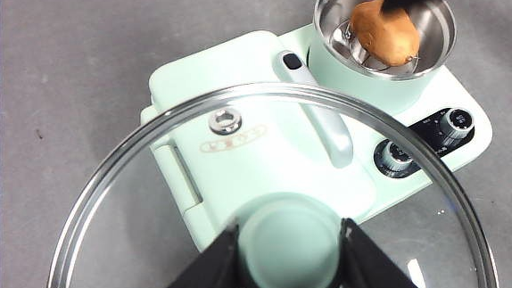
Shove the lid seen at <241, 154> away from the orange-brown potato seen at <387, 35>: does it go left or right in this picture?
Answer: left
Looking from the camera, where would a wedge on the lid seen at <241, 154> stop it from drifting sideways into the orange-brown potato seen at <387, 35>, left or right?
Answer: right
